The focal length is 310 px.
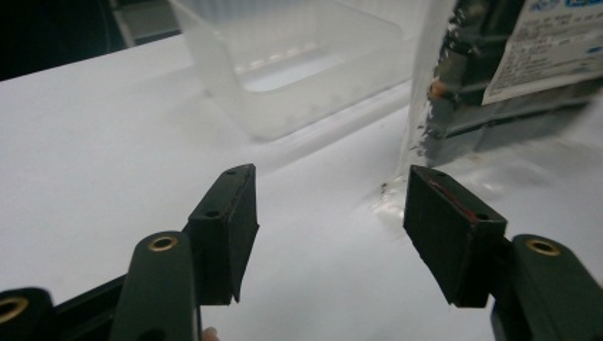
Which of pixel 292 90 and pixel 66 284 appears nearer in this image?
pixel 66 284

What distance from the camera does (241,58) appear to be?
0.340 meters

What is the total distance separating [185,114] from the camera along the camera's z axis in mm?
295

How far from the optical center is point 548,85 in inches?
8.13

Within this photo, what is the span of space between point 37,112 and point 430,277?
0.376 meters

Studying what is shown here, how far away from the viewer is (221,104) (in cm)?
29.3

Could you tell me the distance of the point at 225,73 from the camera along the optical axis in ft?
0.745

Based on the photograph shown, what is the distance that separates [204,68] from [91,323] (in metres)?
0.254

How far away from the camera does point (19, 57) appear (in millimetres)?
1332

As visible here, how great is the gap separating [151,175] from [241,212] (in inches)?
7.29

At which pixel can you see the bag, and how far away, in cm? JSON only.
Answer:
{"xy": [498, 78], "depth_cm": 18.9}

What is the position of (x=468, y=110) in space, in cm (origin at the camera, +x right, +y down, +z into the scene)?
(10.9, -4.0, 20.2)

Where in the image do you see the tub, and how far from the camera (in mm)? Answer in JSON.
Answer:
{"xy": [285, 70], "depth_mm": 351}

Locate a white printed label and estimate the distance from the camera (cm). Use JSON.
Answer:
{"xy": [552, 46], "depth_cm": 18.2}

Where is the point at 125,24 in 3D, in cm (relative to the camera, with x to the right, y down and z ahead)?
(-79.4, -66.0, 138.2)

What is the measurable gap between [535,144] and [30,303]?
32.1cm

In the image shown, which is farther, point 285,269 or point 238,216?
point 285,269

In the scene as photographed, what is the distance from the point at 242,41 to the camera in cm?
33.2

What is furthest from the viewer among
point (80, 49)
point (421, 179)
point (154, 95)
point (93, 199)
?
point (80, 49)

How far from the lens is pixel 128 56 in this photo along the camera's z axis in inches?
15.31
